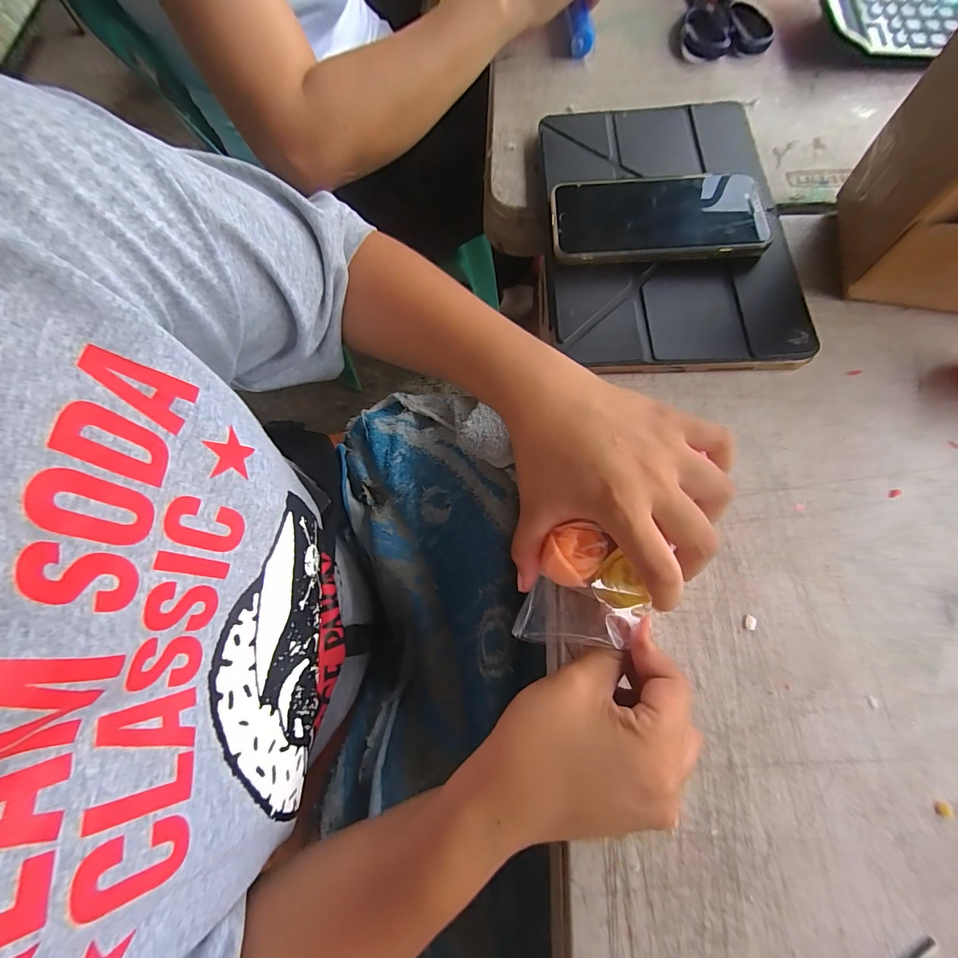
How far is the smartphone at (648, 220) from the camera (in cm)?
33.1
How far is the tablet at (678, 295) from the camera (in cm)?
34.4
